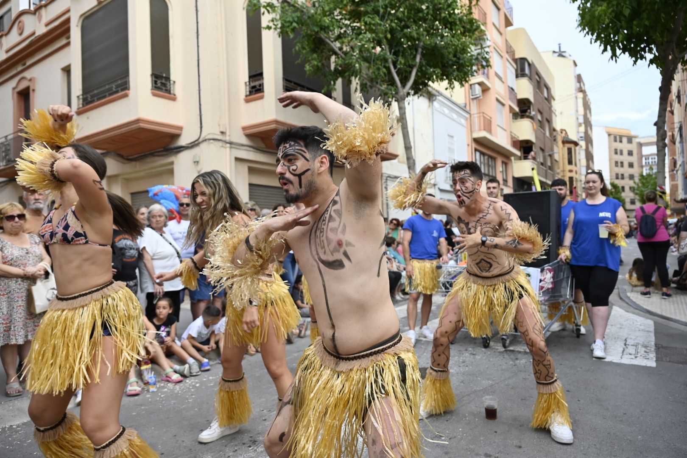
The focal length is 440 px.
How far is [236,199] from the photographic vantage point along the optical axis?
345 centimetres

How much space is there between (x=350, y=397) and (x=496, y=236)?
7.64 feet

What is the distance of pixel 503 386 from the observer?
4309 millimetres

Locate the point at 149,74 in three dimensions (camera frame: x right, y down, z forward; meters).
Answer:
(-4.82, -3.83, 10.99)

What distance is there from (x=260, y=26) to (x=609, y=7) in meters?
8.64

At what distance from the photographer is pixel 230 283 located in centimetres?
218

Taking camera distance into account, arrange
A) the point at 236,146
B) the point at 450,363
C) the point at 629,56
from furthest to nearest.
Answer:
1. the point at 236,146
2. the point at 629,56
3. the point at 450,363

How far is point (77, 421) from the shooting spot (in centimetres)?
270

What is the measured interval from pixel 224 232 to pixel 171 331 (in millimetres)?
3592

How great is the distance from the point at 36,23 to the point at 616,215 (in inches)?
705

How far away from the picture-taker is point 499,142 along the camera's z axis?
83.3 feet

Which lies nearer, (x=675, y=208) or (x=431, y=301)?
(x=431, y=301)

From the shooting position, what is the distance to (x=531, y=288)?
3.69m

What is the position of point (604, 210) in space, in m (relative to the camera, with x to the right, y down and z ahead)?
(3.23, -0.22, 5.48)

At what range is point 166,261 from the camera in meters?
5.72

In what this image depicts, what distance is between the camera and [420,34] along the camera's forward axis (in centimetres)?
1127

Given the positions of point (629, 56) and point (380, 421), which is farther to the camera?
point (629, 56)

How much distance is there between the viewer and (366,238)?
2002mm

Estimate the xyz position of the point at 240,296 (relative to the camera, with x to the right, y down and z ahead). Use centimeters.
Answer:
(-52, 34, 222)

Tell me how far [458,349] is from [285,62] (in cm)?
979

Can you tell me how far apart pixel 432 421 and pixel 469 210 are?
5.89 feet

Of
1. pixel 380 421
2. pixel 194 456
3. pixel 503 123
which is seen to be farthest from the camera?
pixel 503 123

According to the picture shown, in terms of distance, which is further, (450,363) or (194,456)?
(450,363)
